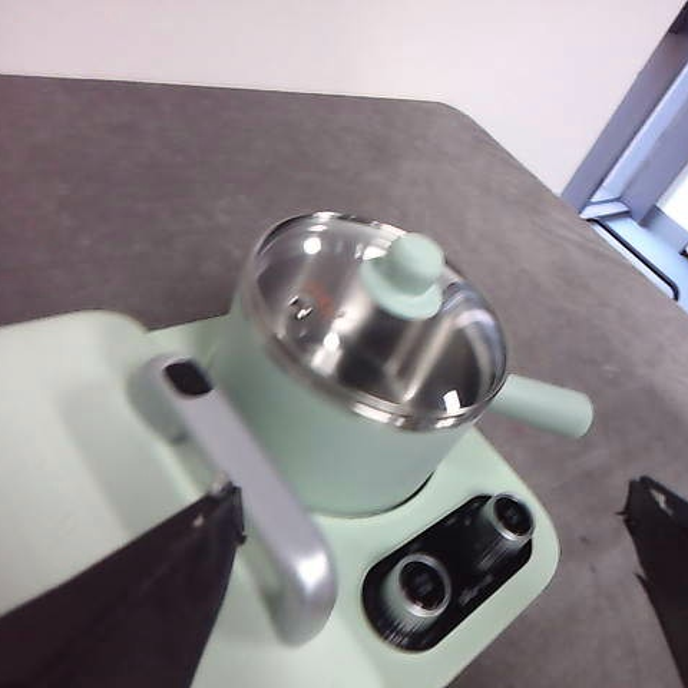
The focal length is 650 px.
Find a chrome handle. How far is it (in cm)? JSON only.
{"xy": [172, 390], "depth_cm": 28.5}
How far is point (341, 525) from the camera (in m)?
0.36
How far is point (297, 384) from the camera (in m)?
0.31
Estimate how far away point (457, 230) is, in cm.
79.4
